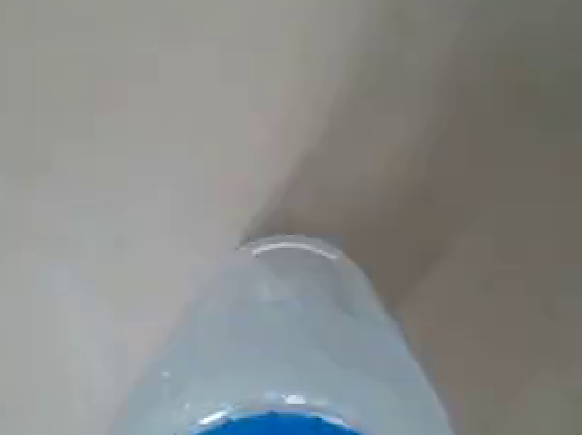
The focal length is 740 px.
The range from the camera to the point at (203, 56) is 38.8 cm.
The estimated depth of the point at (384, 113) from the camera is 38.9 cm.
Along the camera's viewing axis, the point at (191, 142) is 39.0 cm out.
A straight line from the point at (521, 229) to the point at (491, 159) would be 4.1 cm long.
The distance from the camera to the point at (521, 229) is 39.3 cm.
